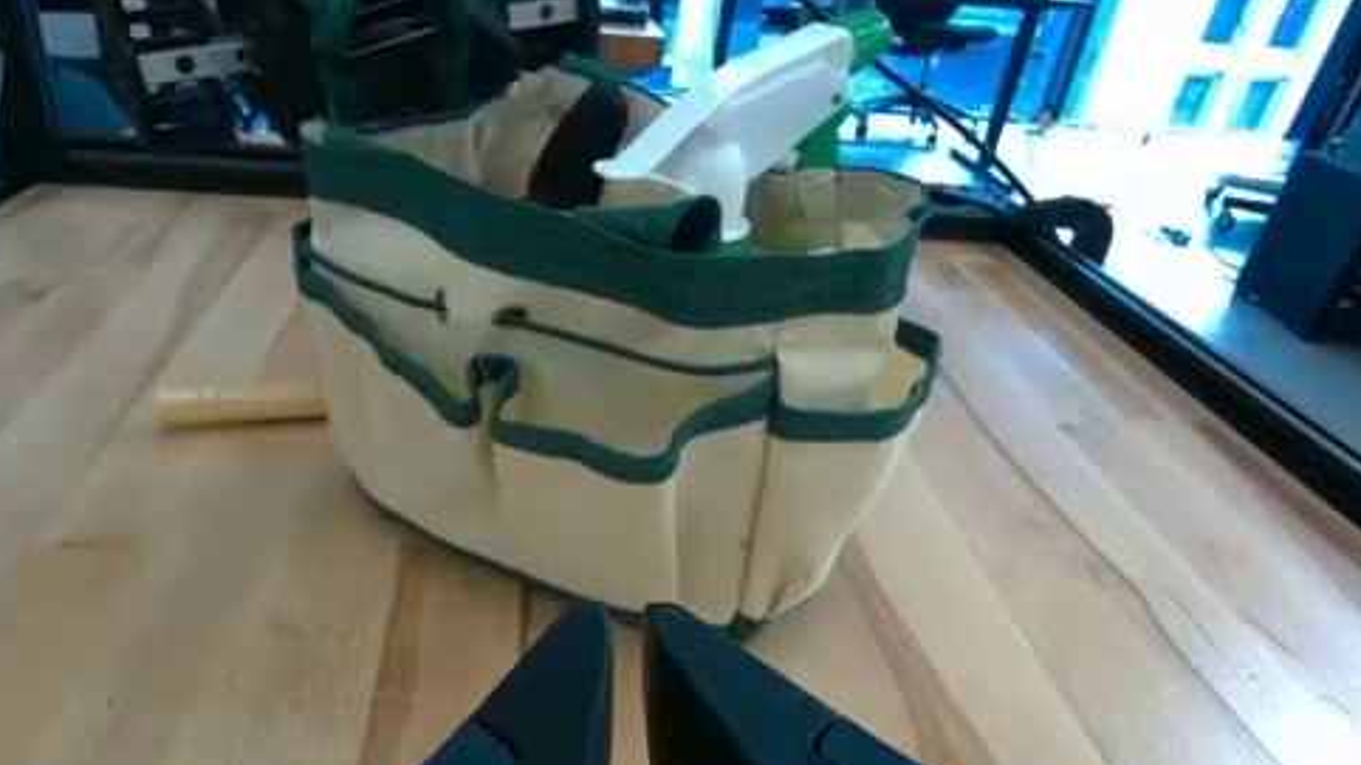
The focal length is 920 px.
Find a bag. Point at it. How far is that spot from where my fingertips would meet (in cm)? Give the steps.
Where the fingertips would meet: pixel (645, 648), depth ~ 10.9 cm
Bag: pixel (625, 399), depth ~ 23.8 cm
Ahead = object depth - fingertip depth = 23.8 - 10.9 = 12.9 cm
Right of the fingertips ~ 0.7 cm
Down from the fingertips ~ -4.3 cm
Distance = sqrt(ahead**2 + right**2 + down**2) = sqrt(12.9**2 + 0.7**2 + (-4.3)**2) = 13.6 cm
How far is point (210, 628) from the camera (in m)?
0.292
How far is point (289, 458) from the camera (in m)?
0.378
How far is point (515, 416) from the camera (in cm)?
25.8
